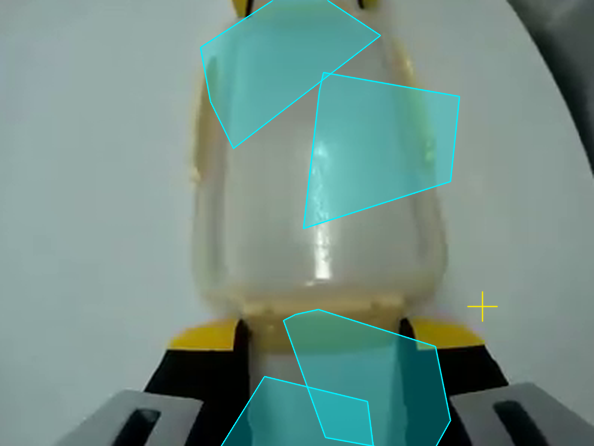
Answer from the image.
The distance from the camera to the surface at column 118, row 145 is 16.7 centimetres.
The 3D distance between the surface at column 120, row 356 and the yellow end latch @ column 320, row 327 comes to 10.4 centimetres.
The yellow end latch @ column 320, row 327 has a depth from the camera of 12.2 centimetres.
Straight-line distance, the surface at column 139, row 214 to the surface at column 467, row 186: 16.9 centimetres.
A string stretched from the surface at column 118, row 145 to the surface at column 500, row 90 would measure 23.9 centimetres.
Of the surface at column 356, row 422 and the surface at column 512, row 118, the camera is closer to the surface at column 356, row 422.
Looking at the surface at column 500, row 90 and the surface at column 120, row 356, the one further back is the surface at column 500, row 90.
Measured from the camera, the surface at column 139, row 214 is 15.4 centimetres away.
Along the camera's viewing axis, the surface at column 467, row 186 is 14.2 centimetres out.
